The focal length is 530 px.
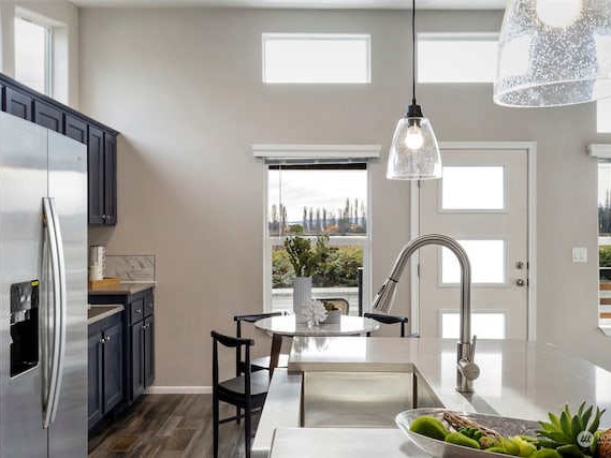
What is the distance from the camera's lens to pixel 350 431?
106 centimetres

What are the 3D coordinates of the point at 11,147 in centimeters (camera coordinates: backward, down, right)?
(-200, -31, -110)

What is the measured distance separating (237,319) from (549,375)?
8.59ft

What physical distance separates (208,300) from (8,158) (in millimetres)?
2728

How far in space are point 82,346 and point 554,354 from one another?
2127 millimetres

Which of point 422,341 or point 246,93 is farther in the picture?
point 246,93

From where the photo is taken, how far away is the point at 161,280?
4.55 meters

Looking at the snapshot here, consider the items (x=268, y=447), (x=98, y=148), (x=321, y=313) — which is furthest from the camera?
(x=98, y=148)

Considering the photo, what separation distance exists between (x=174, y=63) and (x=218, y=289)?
1.96 metres

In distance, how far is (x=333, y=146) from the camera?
4.50m

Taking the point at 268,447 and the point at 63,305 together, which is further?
the point at 63,305

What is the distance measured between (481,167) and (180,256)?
267cm

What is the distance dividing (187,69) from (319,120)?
121cm

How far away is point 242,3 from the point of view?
14.5 ft

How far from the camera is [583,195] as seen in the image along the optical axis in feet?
14.7

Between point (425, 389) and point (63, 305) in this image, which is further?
point (63, 305)

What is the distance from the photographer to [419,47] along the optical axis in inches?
181

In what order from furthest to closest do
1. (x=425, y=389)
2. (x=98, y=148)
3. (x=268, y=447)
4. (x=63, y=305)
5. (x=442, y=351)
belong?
1. (x=98, y=148)
2. (x=63, y=305)
3. (x=442, y=351)
4. (x=425, y=389)
5. (x=268, y=447)

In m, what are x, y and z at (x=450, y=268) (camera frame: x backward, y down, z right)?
(-4.52, 0.34, 1.24)

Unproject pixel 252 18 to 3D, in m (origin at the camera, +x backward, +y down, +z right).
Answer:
(-4.54, -1.80, -0.45)

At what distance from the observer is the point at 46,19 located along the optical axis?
419 cm

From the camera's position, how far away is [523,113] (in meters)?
4.48

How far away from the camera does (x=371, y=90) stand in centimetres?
453
